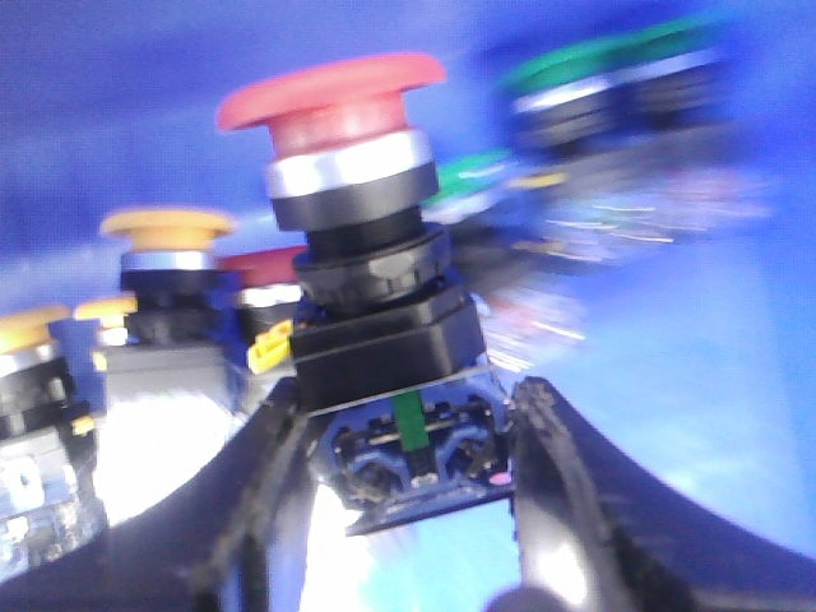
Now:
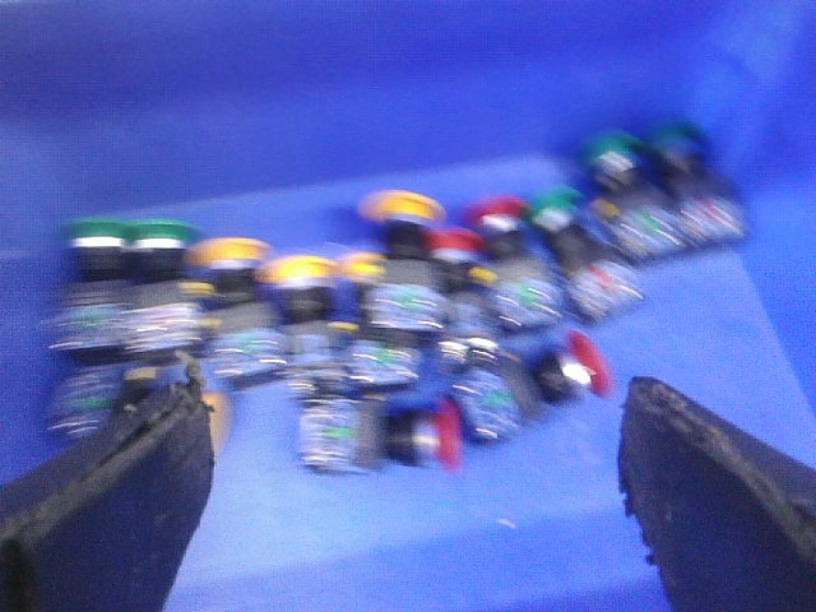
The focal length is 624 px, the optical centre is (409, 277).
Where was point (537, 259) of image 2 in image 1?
hidden
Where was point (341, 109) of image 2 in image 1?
out of view
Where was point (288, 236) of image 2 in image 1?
out of view
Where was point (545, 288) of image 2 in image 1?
hidden
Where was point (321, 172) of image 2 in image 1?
[29, 123]
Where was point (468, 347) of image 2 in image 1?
hidden
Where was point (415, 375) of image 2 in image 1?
hidden
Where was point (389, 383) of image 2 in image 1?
hidden
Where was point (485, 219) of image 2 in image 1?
hidden
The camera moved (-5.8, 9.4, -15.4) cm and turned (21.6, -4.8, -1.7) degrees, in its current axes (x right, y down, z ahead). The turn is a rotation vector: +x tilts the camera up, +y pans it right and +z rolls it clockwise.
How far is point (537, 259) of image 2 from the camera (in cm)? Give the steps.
Same point in image 1: hidden, so can't triangulate
Depth by eye ≈ 35.7 cm
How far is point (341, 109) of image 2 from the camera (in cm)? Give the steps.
Same point in image 1: out of view, so can't triangulate
Depth by eye ≈ 33.9 cm
